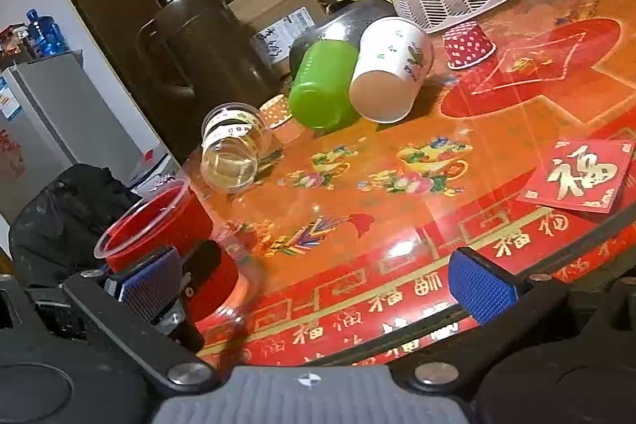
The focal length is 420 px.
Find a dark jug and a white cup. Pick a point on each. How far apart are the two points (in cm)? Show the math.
Dark jug: at (200, 31), depth ≈ 72.2 cm
White cup: at (394, 64), depth ≈ 32.2 cm
Difference across the image ≈ 30.8 cm
Depth difference = 72.2 - 32.2 = 40.0 cm
Total distance = √(difference across the image² + depth difference²) = √(30.8² + 40.0²) = 50.5 cm
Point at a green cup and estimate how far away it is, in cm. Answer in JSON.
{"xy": [319, 95], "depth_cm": 39.7}
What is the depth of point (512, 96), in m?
0.273
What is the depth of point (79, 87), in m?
1.708
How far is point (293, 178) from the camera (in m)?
0.371
